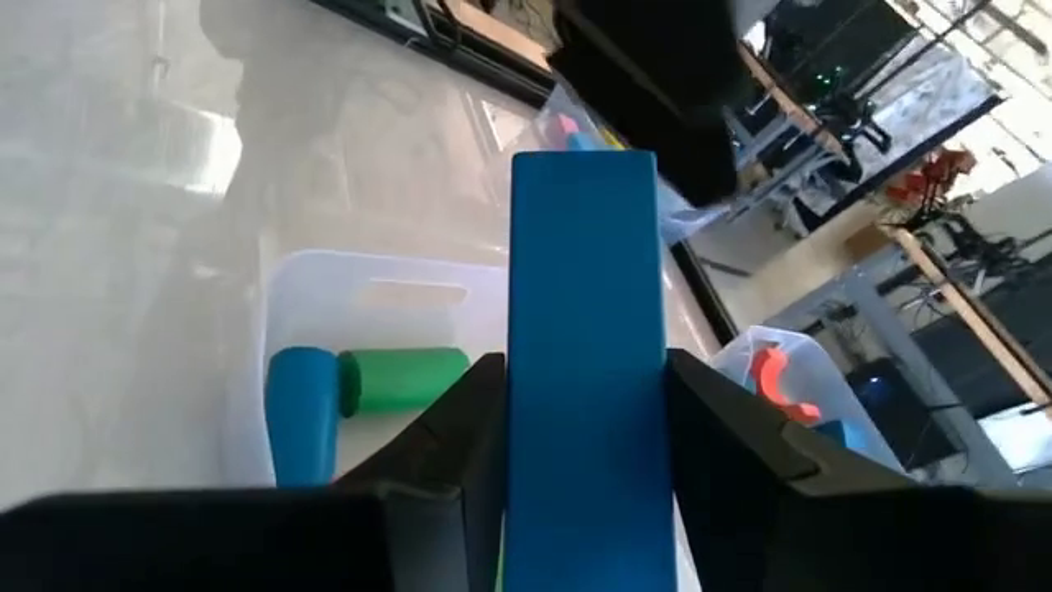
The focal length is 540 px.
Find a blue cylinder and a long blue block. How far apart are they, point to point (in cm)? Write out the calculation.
Blue cylinder: pixel (301, 400), depth ≈ 20.2 cm
Long blue block: pixel (589, 543), depth ≈ 9.2 cm
Gap in the image plane ≈ 9.5 cm
Depth gap = 20.2 − 9.2 = 11.0 cm
Straight-line distance = √(gap in the image plane² + depth gap²) = √(9.5² + 11.0²) = 14.5 cm
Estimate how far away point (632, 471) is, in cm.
9.4
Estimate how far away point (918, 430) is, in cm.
249.5
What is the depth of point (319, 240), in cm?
29.6
